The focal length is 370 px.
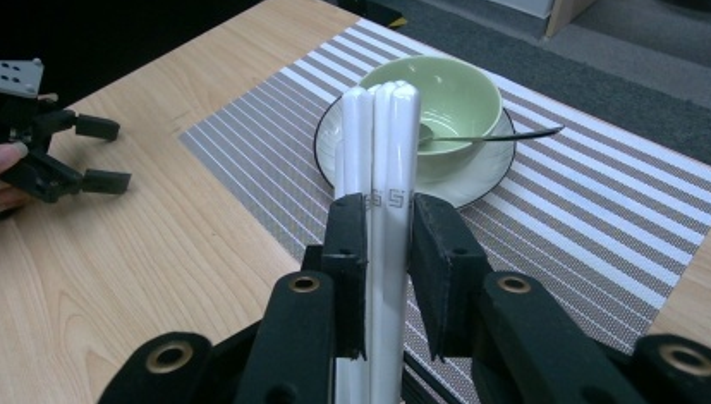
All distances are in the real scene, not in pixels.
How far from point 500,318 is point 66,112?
0.489 metres

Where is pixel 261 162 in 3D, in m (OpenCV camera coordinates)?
(-0.097, -0.041, 0.387)

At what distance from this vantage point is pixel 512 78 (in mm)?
1282

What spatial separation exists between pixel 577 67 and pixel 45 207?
4.841ft

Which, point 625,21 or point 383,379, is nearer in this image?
point 383,379

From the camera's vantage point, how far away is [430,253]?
8.3 cm

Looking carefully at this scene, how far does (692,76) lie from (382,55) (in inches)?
50.14

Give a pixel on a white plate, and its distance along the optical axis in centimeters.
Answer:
[486, 188], 29.9 centimeters

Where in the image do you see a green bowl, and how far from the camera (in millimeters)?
[449,91], 343 millimeters

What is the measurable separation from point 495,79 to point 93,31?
1.366 meters

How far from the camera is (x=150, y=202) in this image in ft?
1.233

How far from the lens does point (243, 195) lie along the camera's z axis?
365 mm

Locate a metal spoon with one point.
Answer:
(512, 134)

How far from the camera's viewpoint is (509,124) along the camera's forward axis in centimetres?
33.5

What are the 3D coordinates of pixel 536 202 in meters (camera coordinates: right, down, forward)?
(0.155, 0.000, 0.318)

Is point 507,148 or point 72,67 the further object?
point 72,67

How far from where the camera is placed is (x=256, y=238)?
1.095 feet

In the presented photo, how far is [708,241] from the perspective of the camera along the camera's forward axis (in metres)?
0.280

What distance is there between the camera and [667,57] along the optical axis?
1.240 metres

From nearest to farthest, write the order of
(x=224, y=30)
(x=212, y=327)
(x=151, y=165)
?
(x=212, y=327), (x=151, y=165), (x=224, y=30)

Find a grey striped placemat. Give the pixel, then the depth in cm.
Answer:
(270,167), 38.2 cm
